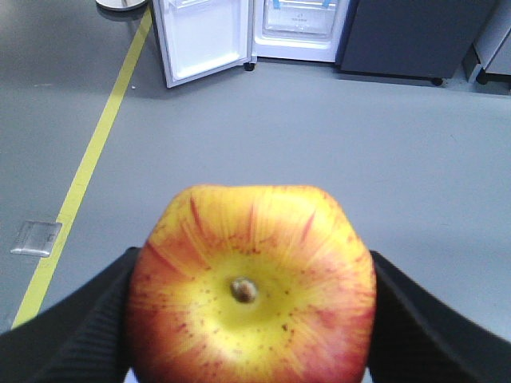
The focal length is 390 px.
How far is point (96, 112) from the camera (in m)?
1.527
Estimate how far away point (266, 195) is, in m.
0.103
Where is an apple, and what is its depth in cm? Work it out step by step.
Pixel: (252, 285)
Opposite edges: (130, 284), (374, 284)
Apparent span = 374 − 130 = 244 px
True span ≈ 6.1 cm
Distance = focal length × true span / apparent span = 390 × 6.1 / 244 = 9.8 cm
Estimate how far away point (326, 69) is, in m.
1.737
